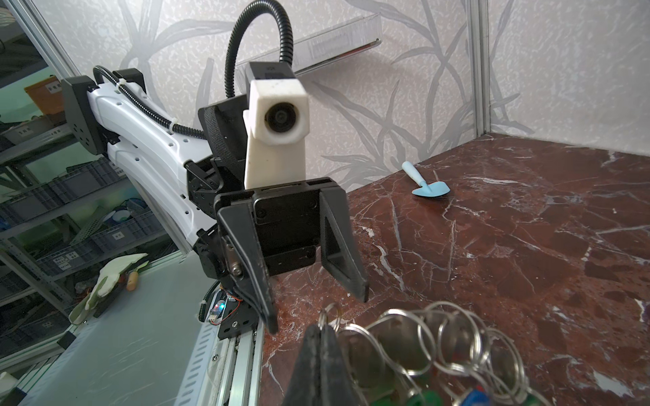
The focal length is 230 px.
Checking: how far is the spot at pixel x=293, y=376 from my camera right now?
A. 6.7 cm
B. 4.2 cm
A
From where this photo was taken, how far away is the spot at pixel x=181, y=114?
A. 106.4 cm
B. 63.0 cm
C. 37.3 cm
B
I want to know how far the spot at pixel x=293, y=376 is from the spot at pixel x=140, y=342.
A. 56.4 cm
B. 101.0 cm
A
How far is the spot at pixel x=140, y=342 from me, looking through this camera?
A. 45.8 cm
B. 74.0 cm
A
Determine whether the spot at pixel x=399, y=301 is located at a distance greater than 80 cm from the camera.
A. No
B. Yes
A
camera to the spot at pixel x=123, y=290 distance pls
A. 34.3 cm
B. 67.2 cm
B
